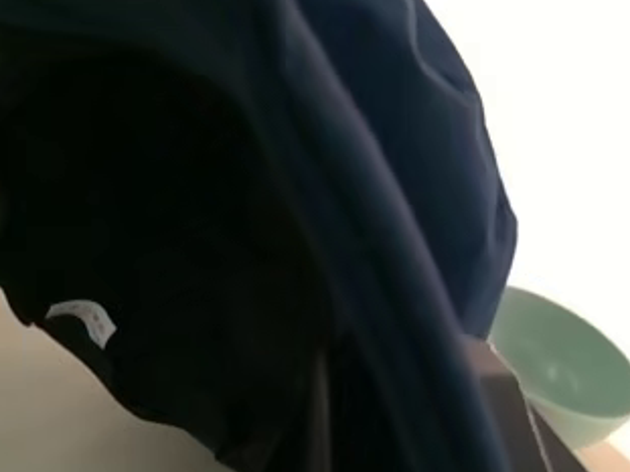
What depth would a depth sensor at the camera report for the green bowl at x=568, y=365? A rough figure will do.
About 0.59 m from the camera.
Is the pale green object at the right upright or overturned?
Upright
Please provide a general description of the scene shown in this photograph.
A large piece of dark fabric, navy blue where the light reaches it and nearly black in shadow, fills most of the view, with a small white label near its lower left edge. A pale green bowl is partly visible at the lower right. The background is a very bright white, and a pale surface appears at the lower left.
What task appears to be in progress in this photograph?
A piece of cloth or a garment appears to be being lifted or handled, although the exact aim is unclear.
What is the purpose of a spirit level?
A spirit level is used to check whether a surface is horizontal or vertical.
